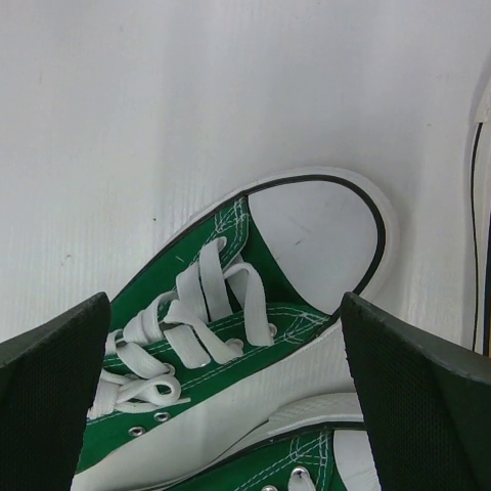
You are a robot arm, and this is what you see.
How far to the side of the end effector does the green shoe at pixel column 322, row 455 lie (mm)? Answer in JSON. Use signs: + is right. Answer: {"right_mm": 47}
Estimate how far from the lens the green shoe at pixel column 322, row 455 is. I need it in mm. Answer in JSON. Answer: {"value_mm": 188}
